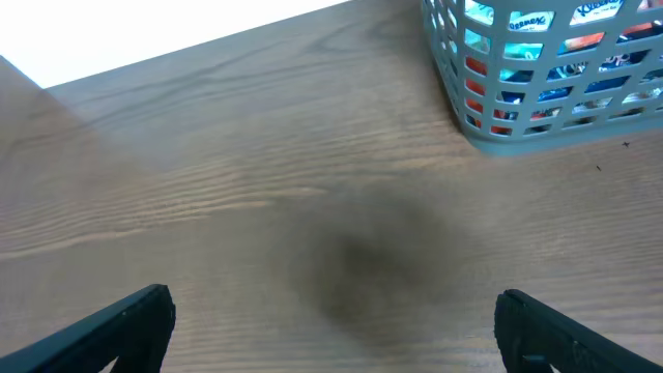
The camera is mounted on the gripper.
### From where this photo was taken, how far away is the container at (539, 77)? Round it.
9 inches, roughly.

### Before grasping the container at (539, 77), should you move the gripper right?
Yes

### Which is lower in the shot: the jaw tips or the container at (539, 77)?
In the shot, the jaw tips appear lower than the container at (539, 77).

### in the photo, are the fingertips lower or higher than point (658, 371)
The fingertips are higher in the photo.

